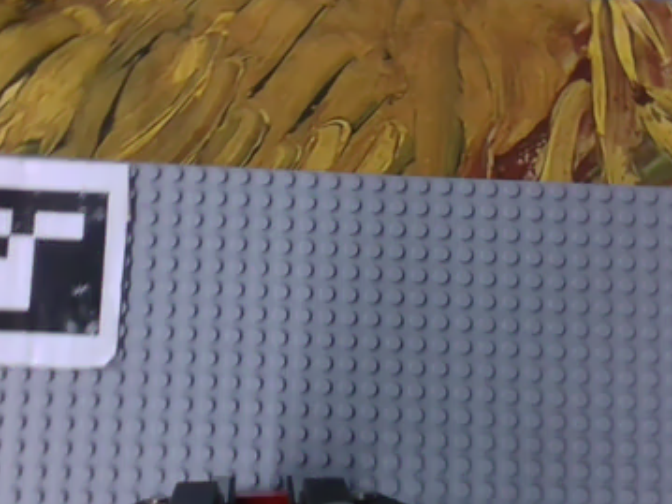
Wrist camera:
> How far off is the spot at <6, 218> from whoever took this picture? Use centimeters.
Looks like 28.7 cm.
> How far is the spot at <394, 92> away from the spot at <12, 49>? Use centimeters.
Just about 13.6 cm.
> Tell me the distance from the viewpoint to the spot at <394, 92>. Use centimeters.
30.7 cm, roughly.
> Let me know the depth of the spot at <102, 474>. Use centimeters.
Roughly 27.9 cm.
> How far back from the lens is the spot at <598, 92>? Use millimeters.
Its depth is about 314 mm.
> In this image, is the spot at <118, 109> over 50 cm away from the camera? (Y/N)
N
